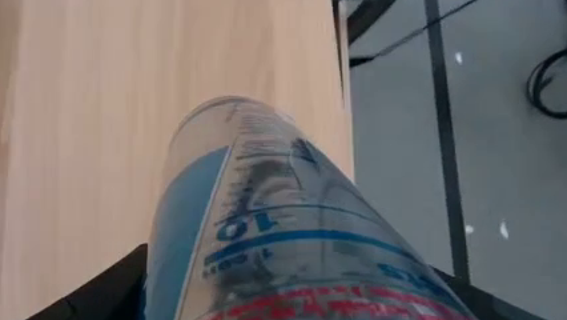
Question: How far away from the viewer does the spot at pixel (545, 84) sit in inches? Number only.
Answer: 79.5

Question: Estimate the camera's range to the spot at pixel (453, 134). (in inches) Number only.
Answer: 67.6

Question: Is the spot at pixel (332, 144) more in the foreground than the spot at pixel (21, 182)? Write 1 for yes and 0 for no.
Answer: 0

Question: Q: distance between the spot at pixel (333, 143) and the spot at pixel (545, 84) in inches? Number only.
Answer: 81.4

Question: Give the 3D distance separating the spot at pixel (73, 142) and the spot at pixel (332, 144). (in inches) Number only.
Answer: 6.1

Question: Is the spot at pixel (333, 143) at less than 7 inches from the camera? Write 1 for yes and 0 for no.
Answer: 0

